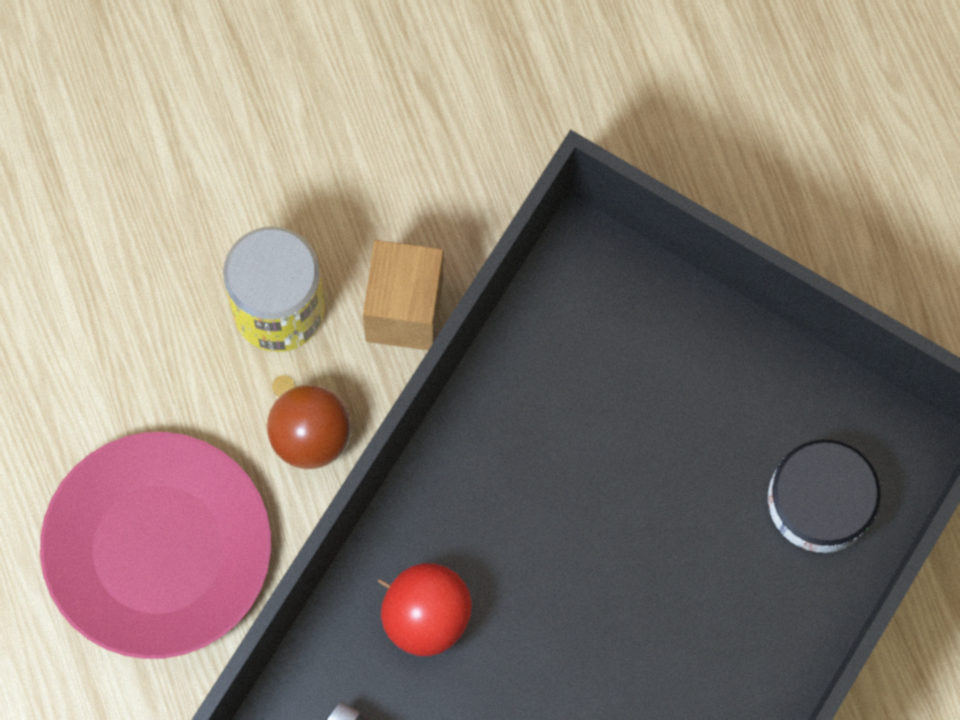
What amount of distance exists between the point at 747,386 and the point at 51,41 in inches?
24.97

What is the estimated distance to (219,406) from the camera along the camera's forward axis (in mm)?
2330

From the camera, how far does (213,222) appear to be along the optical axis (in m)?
2.367

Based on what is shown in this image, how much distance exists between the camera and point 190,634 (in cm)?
226.7

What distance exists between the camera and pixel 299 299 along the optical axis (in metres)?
2.238

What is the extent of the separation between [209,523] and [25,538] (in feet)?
0.475

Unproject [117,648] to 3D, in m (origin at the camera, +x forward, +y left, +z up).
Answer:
(2.257, 0.279, -0.222)

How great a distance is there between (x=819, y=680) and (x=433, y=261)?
0.442 meters

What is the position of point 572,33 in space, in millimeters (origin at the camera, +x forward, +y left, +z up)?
(2411, -76, 268)

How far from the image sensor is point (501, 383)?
2.334m

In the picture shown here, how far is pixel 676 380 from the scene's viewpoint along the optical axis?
92.00 inches

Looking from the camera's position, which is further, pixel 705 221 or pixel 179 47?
pixel 179 47

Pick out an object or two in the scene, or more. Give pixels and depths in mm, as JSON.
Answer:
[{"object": "ball", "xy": [309, 427], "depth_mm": 2259}, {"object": "can", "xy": [824, 495], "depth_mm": 2280}]

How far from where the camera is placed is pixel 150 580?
229.1 cm

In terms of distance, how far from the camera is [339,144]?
2.385 metres

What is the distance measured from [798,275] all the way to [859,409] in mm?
153
